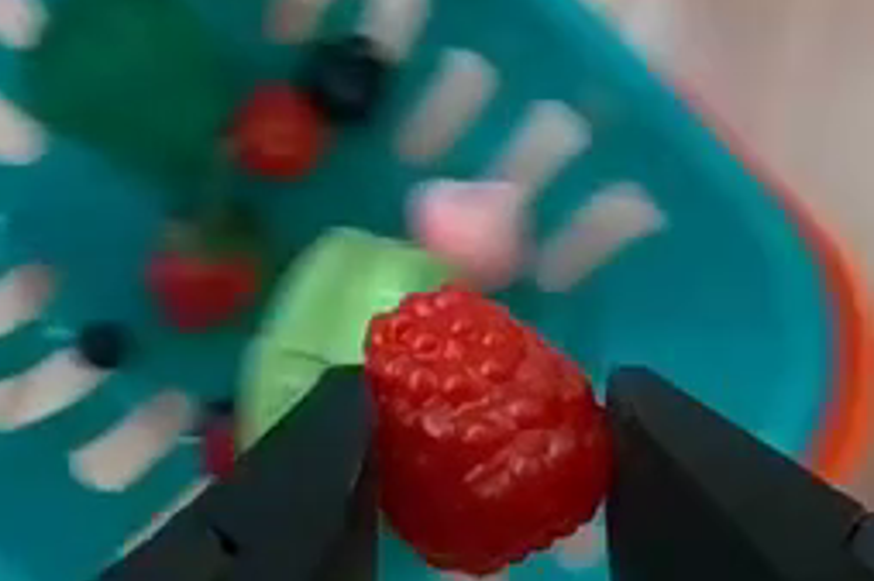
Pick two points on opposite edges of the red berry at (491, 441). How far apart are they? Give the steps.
Real size ≈ 2.6 cm
Endpoints: (474, 294), (506, 567)
Apparent size = √((506 − 474)² + (567 − 294)²) = 275 px
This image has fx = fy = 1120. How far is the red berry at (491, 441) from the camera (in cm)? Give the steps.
Depth = focal length × real size ÷ apparent size = 1120 × 2.6 ÷ 275 = 10.6 cm
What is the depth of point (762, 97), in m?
0.321
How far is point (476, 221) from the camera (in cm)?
29.1
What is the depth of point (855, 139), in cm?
31.9
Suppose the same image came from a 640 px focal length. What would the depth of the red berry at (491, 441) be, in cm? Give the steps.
Depth = focal length × real size ÷ apparent size = 640 × 2.6 ÷ 275 = 6.1 cm
